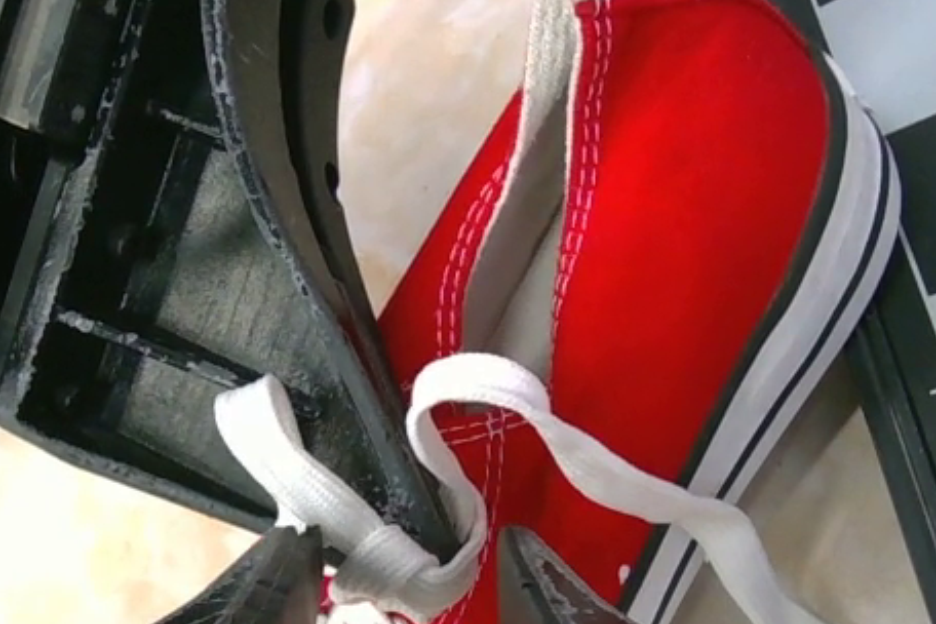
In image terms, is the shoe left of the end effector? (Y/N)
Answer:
N
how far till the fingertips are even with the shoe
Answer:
3.6 centimeters
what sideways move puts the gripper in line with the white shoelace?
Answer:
left 0.1 centimeters
